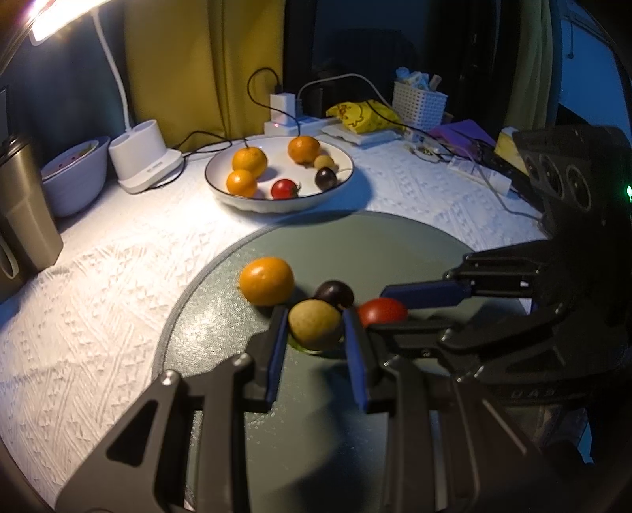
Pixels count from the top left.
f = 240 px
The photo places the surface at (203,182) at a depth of 11 inches.
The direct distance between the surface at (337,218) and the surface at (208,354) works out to 7 inches.
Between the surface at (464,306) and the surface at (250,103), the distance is 17 inches.
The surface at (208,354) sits 5 inches from the camera.
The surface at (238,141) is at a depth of 15 inches.
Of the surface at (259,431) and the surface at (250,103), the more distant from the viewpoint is the surface at (250,103).
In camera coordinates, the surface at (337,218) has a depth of 9 inches.
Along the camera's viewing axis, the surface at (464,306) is 7 inches out.
